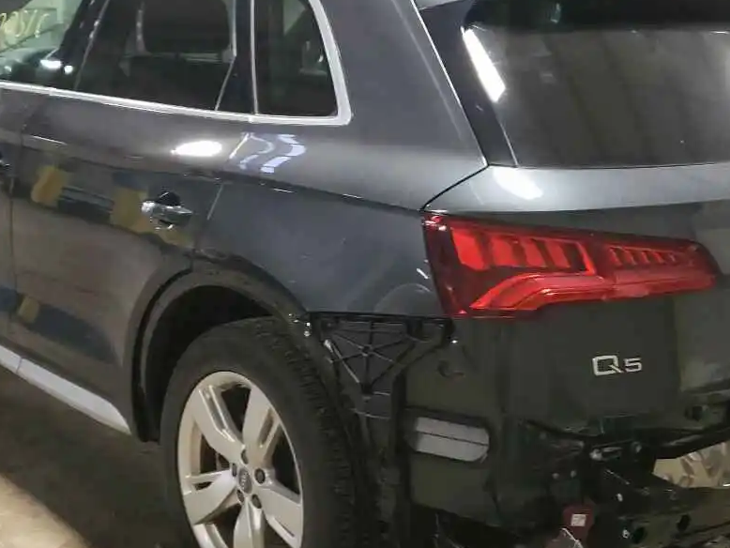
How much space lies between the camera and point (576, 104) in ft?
7.46

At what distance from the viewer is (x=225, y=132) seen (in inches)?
104

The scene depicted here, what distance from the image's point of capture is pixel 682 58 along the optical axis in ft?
8.23

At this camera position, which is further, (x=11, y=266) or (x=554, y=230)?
(x=11, y=266)

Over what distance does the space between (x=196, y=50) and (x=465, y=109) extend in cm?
93

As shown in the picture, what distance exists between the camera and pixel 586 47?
2.38 meters

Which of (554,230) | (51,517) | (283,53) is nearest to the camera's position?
(554,230)

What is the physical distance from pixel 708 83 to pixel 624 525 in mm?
1008

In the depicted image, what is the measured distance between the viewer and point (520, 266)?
80.8 inches

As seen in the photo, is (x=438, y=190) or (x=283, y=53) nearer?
(x=438, y=190)

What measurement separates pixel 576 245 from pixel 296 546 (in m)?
0.93

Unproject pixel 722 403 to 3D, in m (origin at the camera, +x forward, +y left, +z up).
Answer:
(2.26, -0.72, -0.26)

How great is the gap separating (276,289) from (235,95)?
0.56 metres

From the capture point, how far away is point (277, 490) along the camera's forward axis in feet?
8.27

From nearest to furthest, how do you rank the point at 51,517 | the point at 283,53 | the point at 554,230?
the point at 554,230
the point at 283,53
the point at 51,517

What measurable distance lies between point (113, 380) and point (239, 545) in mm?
643

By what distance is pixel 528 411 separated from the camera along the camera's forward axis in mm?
2072

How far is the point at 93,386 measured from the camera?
3.12m

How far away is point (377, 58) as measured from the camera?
2.39 meters

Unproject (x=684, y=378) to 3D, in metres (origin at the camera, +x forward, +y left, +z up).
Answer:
(2.17, -0.62, -0.20)

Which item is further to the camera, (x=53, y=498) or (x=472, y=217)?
(x=53, y=498)

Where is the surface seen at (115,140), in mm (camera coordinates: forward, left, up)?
(2914, 635, 340)

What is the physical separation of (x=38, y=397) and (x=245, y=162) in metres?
2.11
